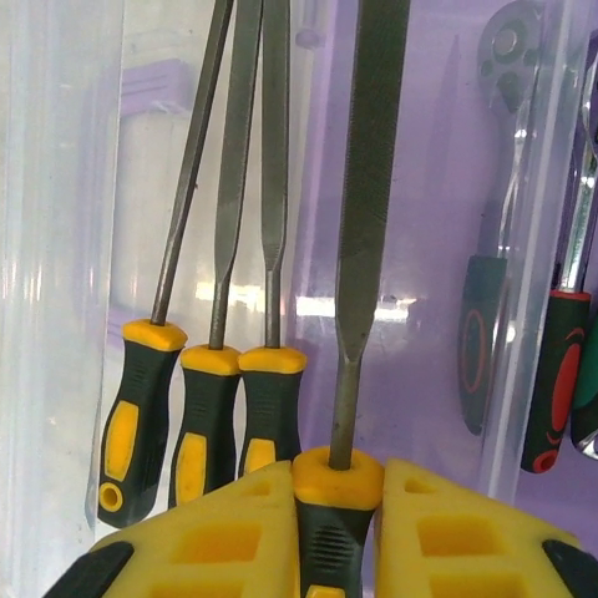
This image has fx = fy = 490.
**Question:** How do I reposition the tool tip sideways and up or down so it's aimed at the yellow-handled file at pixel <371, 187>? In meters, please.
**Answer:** right by 0.006; up by 0.055

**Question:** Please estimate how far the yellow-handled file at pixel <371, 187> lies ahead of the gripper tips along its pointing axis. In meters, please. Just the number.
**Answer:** 0.011

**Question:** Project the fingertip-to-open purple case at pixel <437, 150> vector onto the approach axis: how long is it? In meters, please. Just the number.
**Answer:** 0.123

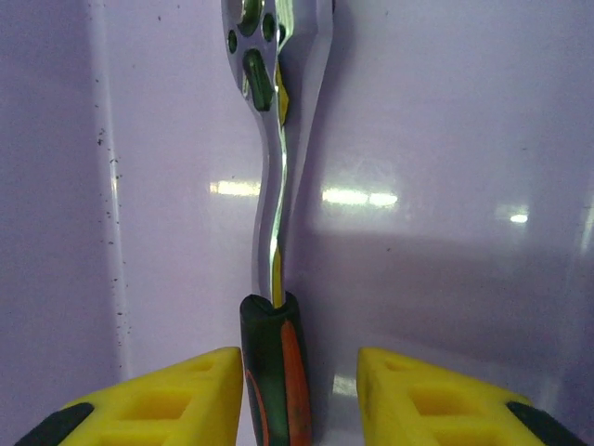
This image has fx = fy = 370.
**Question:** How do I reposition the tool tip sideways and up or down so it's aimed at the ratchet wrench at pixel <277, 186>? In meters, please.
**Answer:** left by 0.005; up by 0.043

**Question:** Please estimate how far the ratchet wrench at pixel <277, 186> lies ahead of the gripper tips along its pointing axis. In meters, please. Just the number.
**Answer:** 0.014

